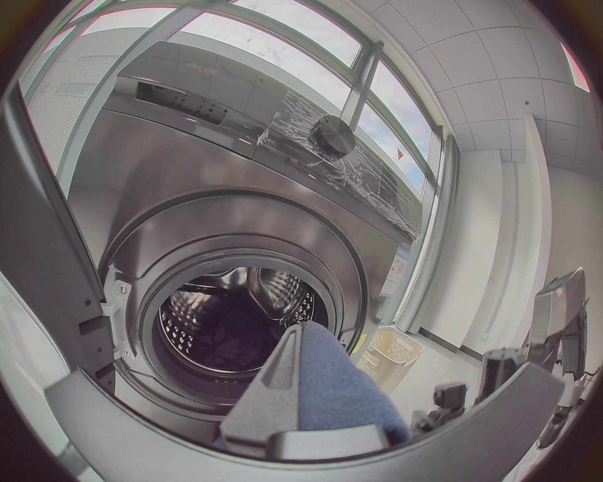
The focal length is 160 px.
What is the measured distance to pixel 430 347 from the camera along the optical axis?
1351 millimetres

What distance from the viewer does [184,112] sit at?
0.387ft

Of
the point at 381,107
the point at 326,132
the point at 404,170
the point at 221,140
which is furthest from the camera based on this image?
the point at 404,170

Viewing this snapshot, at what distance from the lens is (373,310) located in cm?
30.7

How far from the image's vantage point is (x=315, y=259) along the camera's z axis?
22.9 centimetres

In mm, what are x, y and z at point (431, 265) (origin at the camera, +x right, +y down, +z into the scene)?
(1564, 298, 1615)

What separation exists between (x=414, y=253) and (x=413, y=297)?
0.537 m

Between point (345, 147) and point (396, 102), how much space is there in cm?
191.7

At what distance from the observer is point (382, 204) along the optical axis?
24.3cm

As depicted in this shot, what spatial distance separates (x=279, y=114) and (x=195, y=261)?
0.189 m

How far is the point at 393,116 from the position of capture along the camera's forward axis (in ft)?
3.908

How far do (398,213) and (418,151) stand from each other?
1935mm

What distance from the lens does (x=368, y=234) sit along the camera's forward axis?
252 millimetres

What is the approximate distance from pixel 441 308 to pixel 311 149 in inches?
98.06

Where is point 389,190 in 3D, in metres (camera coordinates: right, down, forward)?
(0.152, -0.085, 0.253)

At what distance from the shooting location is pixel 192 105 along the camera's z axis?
11.9 centimetres

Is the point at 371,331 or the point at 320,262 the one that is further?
the point at 371,331

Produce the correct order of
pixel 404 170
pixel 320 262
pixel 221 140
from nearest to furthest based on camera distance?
pixel 221 140 < pixel 320 262 < pixel 404 170

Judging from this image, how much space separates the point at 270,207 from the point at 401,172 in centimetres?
179.0

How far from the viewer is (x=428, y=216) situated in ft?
5.651

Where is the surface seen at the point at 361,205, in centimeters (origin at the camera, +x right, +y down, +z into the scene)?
(8.9, -5.2, 23.0)

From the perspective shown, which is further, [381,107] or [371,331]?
[381,107]
